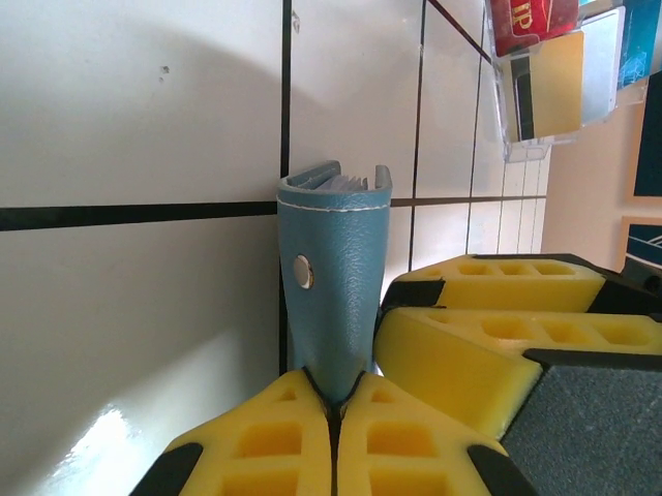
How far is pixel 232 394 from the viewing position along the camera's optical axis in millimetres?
118

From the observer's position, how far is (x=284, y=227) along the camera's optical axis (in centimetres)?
7.8

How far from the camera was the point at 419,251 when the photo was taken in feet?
0.731

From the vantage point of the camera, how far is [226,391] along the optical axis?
0.115 meters

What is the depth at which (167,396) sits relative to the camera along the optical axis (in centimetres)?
10.0

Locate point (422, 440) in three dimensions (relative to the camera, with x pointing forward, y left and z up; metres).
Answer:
(0.068, -0.016, -0.032)

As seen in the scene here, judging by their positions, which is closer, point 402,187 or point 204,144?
point 204,144

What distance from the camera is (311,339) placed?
80 mm

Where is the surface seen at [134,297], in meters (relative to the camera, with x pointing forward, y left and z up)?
(0.090, 0.043, -0.010)

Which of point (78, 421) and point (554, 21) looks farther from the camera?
point (554, 21)

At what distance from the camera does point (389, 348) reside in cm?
10.5

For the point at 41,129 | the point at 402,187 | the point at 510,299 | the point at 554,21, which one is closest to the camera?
the point at 41,129

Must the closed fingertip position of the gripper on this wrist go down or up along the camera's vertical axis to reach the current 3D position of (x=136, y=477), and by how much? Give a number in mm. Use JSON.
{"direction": "down", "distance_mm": 19}

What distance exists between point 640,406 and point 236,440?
2.95 inches

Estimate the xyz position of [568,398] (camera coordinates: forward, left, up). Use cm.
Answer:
(7.9, -4.6, -2.9)

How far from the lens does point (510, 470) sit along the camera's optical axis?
56 millimetres

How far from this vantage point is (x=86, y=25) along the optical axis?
0.250 feet

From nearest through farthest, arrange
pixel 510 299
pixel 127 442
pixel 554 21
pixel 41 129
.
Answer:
pixel 41 129, pixel 127 442, pixel 510 299, pixel 554 21

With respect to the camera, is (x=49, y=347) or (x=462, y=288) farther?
(x=462, y=288)

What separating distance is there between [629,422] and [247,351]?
93 mm

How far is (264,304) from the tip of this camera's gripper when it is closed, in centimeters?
4.2

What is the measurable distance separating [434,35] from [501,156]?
17.5 cm

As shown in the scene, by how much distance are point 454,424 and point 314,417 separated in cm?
2.4

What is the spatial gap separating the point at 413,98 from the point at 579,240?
1.891 feet

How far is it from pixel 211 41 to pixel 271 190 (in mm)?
42

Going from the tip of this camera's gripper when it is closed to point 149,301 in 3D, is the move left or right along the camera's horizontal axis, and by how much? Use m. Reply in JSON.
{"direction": "left", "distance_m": 0.042}

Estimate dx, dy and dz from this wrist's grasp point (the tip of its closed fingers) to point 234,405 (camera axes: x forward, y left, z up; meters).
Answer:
(0.025, 0.029, -0.011)
